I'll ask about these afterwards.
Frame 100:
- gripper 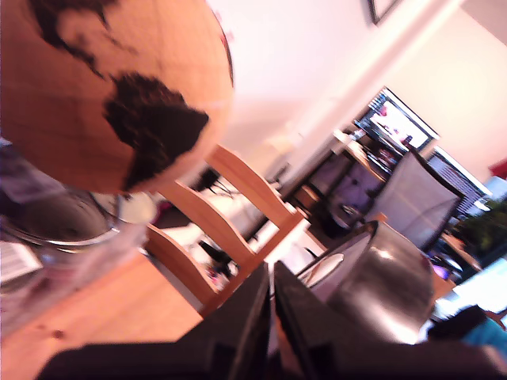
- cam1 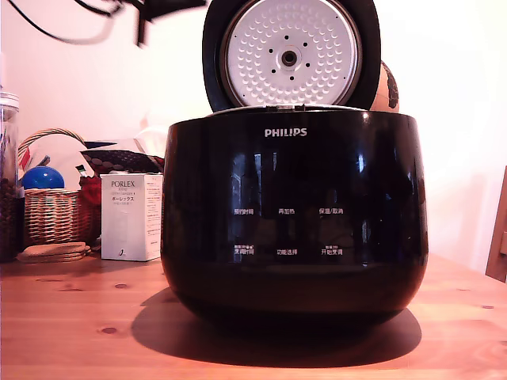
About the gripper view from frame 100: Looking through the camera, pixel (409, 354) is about 5.4 cm away.
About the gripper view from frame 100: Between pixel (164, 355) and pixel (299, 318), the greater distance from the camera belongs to pixel (299, 318).
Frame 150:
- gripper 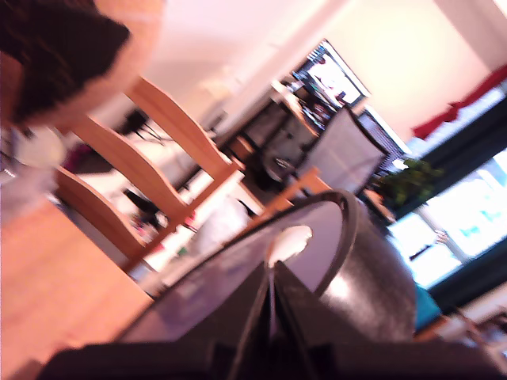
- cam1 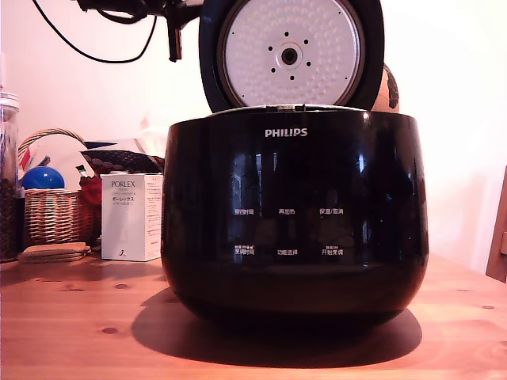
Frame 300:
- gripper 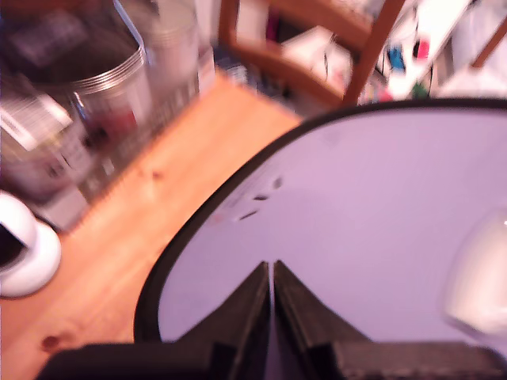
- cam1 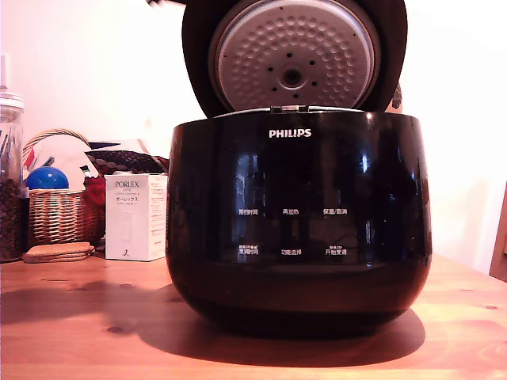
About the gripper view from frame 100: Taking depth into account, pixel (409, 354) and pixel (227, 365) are 3.2 cm apart.
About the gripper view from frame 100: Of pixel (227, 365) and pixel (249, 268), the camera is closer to pixel (227, 365).
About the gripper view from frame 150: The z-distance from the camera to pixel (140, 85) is 73.1 cm.
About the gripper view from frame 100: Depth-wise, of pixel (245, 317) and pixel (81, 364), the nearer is pixel (81, 364).
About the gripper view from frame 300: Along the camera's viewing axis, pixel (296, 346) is 8.4 cm out.
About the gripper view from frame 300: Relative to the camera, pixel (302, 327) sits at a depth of 8.5 cm.
